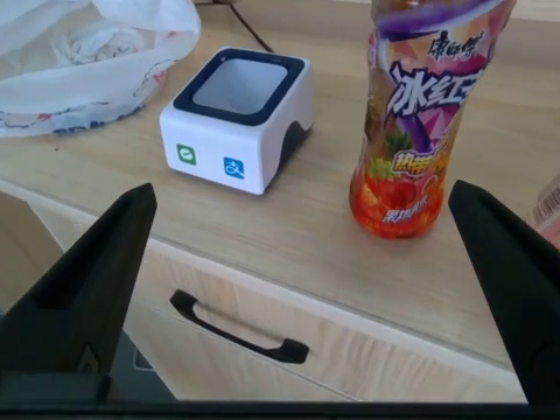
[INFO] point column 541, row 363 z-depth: 3.2 inches.
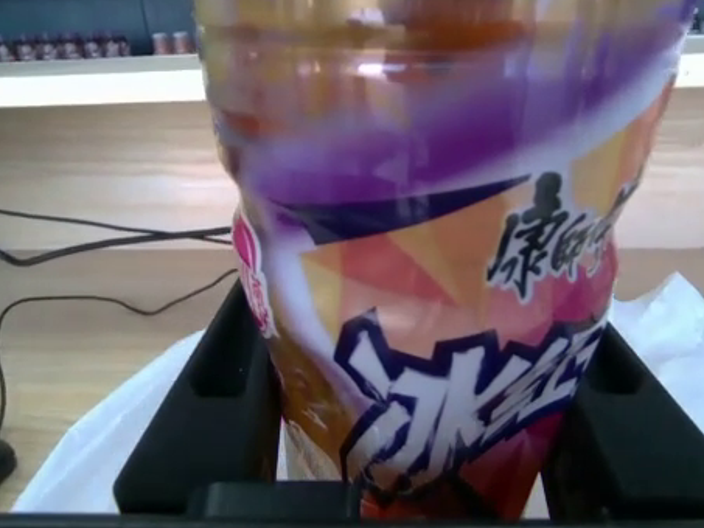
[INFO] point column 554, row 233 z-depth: 2.4 inches.
